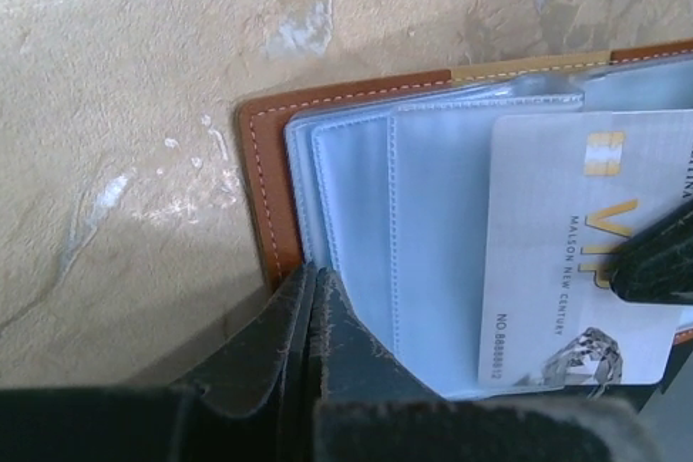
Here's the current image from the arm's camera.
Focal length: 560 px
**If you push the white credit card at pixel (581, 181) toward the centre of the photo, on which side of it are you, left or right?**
Right.

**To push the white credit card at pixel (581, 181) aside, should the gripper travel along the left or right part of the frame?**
Right.

